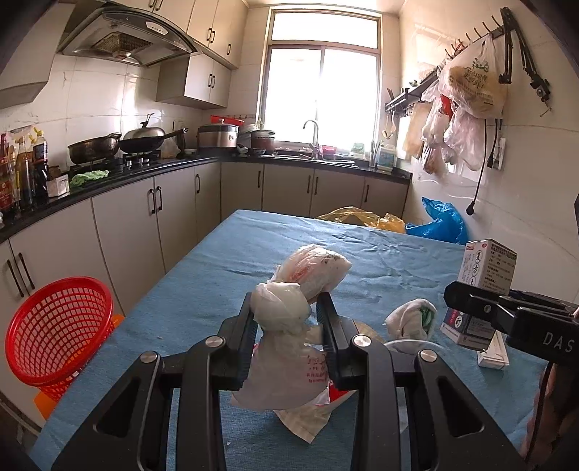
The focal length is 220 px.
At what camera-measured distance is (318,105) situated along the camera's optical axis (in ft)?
6.066

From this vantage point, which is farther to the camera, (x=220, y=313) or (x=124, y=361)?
(x=220, y=313)

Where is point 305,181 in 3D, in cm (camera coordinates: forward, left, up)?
(156.0, -12.3, 42.7)

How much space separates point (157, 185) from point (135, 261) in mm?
393

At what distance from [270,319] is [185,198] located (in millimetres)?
1348

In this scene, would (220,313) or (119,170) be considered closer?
(220,313)

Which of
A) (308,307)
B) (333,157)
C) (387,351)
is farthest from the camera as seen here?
(333,157)

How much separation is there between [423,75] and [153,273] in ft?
6.023

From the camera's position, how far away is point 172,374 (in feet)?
0.199

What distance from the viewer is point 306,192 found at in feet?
5.207

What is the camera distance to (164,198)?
41.22 inches

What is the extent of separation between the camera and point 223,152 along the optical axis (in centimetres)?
161.6

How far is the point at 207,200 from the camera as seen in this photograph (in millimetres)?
1521

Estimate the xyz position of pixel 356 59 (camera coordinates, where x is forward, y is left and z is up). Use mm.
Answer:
(1564, -671, 1775)

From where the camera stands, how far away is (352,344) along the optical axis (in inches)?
2.95

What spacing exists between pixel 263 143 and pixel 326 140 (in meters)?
0.608

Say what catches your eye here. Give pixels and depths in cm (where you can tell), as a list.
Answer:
- blue tablecloth (232,261): 34.5 cm
- box (485,268)
- red mesh basket (58,326)
- crumpled white wad (409,319): 19.7 cm
- knotted white plastic bag (282,362): 8.8 cm

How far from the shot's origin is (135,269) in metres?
0.891
